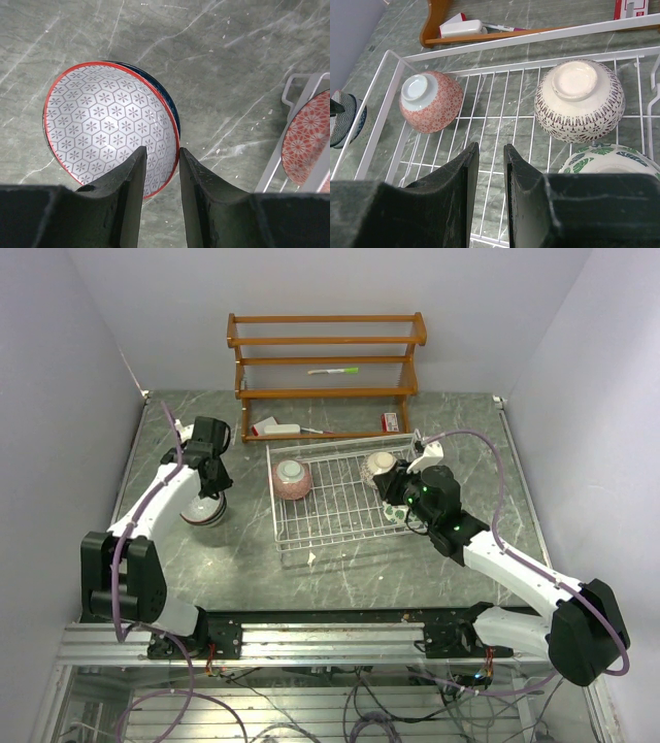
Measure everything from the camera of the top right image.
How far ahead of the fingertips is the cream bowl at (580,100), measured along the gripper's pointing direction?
Around 7.7 centimetres to go.
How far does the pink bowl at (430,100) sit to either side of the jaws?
Best guess: 10.4 centimetres left.
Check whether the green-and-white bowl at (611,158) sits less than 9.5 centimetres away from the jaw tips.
no
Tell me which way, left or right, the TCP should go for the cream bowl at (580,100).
Easy: right.
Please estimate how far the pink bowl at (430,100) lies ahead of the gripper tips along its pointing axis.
Approximately 14.6 centimetres.
